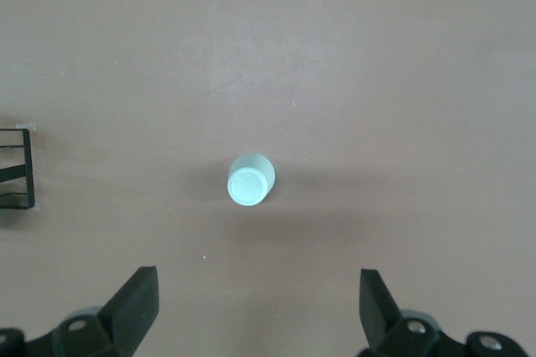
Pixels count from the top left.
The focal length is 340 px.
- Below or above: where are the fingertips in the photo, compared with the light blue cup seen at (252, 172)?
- Below.
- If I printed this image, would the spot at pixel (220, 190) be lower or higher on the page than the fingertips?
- Higher.
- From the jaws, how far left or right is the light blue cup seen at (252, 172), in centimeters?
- 3.2 centimeters left.
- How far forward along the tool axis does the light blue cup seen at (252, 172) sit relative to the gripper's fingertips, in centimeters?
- 31.7 centimeters.
